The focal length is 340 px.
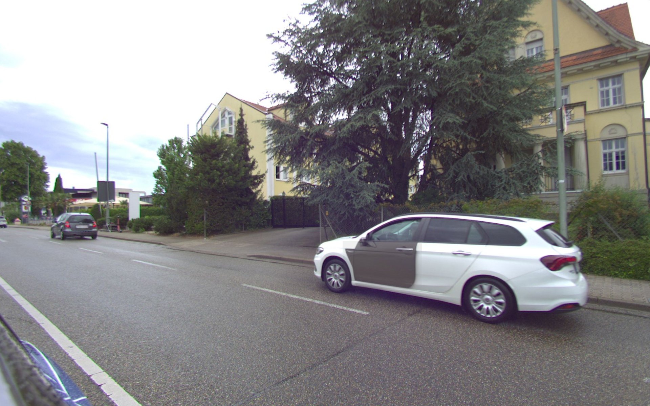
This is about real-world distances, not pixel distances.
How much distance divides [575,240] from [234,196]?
1776 cm

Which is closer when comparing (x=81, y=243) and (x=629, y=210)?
(x=629, y=210)

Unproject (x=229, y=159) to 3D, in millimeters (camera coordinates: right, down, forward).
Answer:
(-6064, -2733, 22587)

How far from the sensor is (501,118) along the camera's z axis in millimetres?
11009

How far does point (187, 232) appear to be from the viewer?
2304 centimetres

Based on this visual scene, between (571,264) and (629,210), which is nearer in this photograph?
(571,264)

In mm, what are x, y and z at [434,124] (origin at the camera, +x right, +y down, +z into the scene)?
(4057, -2670, 11954)

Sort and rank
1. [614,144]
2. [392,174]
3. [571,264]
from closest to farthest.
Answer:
1. [571,264]
2. [392,174]
3. [614,144]

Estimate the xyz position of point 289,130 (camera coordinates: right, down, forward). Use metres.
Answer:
(-1.28, -2.93, 14.32)

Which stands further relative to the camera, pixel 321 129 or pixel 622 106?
pixel 622 106

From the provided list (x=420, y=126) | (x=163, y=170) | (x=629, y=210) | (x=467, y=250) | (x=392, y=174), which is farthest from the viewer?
(x=163, y=170)

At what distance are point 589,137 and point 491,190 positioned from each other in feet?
33.9

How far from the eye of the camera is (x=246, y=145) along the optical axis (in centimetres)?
2267

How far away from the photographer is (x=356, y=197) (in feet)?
39.0

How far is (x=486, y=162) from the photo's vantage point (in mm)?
14406

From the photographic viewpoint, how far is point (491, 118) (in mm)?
11674

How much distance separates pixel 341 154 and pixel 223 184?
29.9 feet

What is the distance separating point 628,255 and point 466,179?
9424 millimetres

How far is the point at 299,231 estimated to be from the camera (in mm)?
19968

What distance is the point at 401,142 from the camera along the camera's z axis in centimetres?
1334

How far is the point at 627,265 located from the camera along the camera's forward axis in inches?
146

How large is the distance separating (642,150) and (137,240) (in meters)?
27.1

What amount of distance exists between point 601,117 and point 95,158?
38501 millimetres
